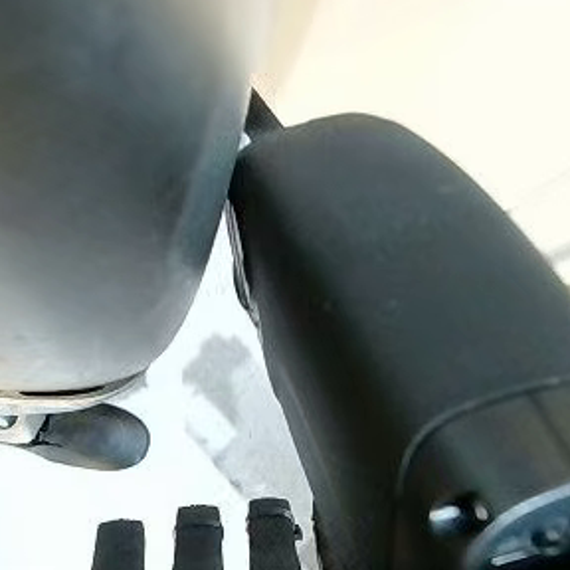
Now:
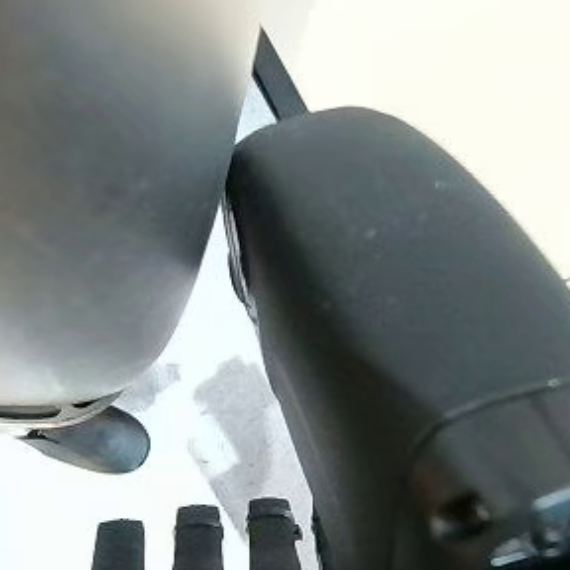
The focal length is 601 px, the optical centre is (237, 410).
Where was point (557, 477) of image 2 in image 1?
on the gripper
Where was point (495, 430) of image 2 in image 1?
on the gripper
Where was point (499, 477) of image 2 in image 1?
on the gripper
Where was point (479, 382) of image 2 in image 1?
on the gripper
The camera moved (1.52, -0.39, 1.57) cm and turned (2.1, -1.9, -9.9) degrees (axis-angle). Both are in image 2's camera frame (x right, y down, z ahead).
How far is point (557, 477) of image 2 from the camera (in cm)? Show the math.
In image 1: it moves with the camera, so can't triangulate
Depth by eye: about 4.8 cm
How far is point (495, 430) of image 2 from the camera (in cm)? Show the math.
In image 1: it moves with the camera, so can't triangulate
Depth by eye: about 5.1 cm
